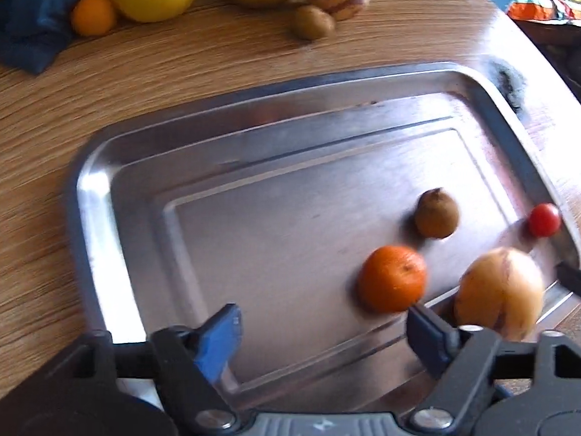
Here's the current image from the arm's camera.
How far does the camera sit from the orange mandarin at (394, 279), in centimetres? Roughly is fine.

17 centimetres

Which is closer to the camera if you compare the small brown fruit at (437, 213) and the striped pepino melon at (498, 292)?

the striped pepino melon

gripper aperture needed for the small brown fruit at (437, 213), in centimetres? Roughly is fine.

3 centimetres

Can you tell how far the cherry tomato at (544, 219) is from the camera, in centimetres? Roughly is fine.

22 centimetres

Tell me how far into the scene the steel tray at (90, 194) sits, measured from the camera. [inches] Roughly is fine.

6 inches

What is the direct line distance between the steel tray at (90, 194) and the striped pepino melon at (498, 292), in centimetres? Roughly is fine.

21 centimetres

